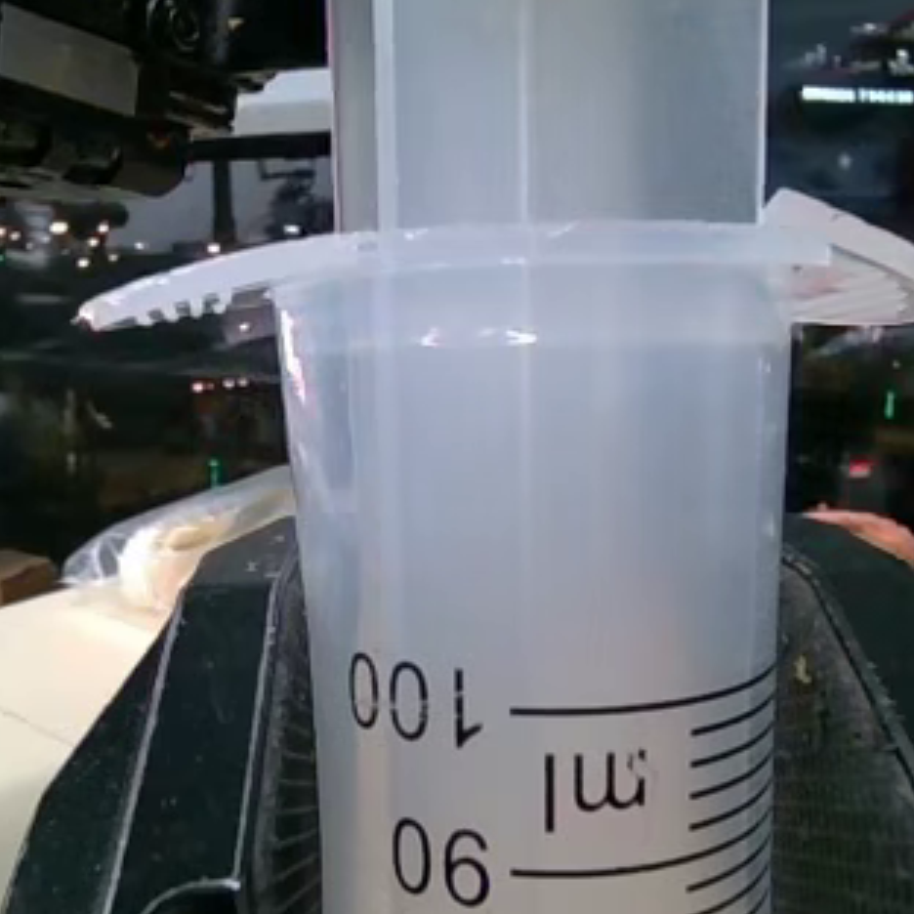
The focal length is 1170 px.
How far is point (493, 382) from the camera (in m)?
0.07
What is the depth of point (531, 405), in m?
0.07
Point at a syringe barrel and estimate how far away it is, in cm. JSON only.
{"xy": [540, 437], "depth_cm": 6.8}
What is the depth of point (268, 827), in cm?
6.4
